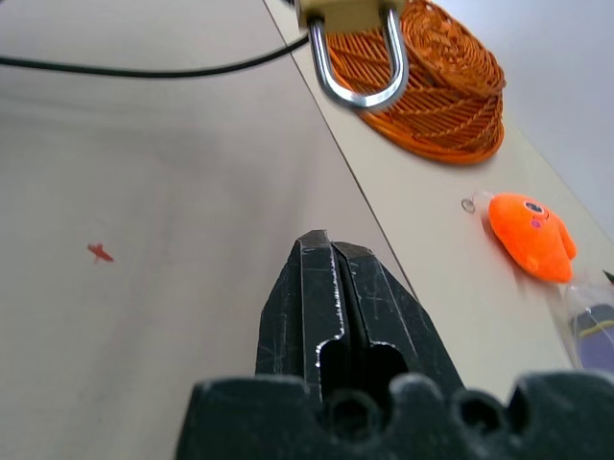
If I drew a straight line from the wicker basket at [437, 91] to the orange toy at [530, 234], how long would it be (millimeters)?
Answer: About 176 millimeters.
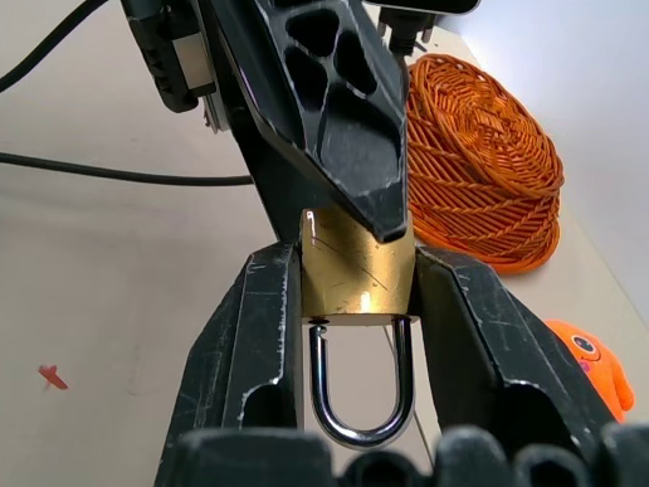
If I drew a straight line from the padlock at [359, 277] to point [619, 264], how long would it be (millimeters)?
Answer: About 630 millimeters.
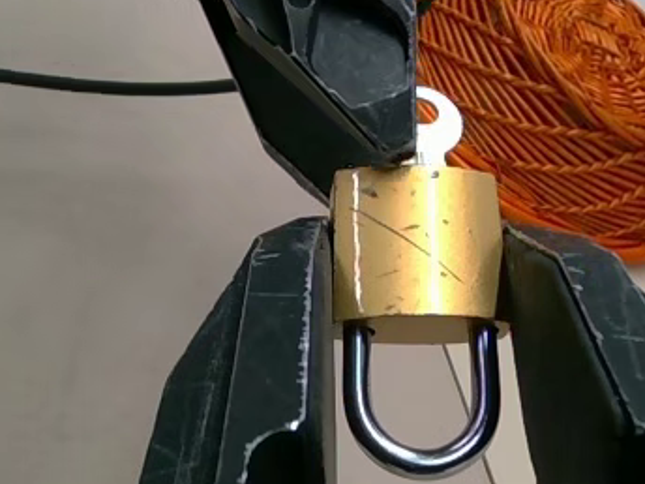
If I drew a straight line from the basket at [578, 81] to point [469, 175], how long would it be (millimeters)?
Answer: About 374 millimeters.
